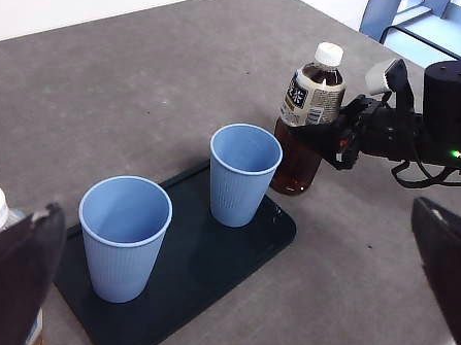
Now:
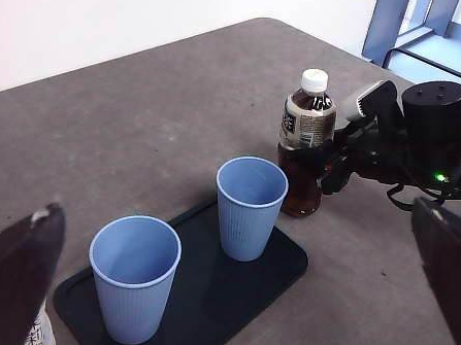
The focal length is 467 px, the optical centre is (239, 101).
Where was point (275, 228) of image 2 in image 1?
[266, 196]
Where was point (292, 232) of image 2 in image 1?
[282, 200]
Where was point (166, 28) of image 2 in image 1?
out of view
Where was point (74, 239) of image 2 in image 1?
[64, 196]
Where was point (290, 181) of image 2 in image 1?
[285, 151]
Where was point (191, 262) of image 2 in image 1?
[180, 224]
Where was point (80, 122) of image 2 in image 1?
[73, 79]
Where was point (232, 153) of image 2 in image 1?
[226, 120]
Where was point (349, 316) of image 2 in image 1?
[333, 285]
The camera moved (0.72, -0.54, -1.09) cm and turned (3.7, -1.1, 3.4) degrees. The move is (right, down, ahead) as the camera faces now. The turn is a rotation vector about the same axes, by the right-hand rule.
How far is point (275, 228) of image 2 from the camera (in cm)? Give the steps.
Same point in image 1: (266, 196)
Lens distortion: small
With the camera's turn undone = (266, 196) rotated by (-3.7, 1.1, -3.4) degrees = (282, 226)
Parallax in x = 282 - 275 = 7 px, too small to triangulate
Depth by eye: about 63.0 cm
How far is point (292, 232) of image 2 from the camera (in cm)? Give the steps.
Same point in image 1: (282, 200)
Lens distortion: small
With the camera's turn undone = (282, 200) rotated by (-3.7, 1.1, -3.4) degrees = (299, 229)
Parallax in x = 299 - 292 = 7 px, too small to triangulate
Depth by eye: about 63.1 cm
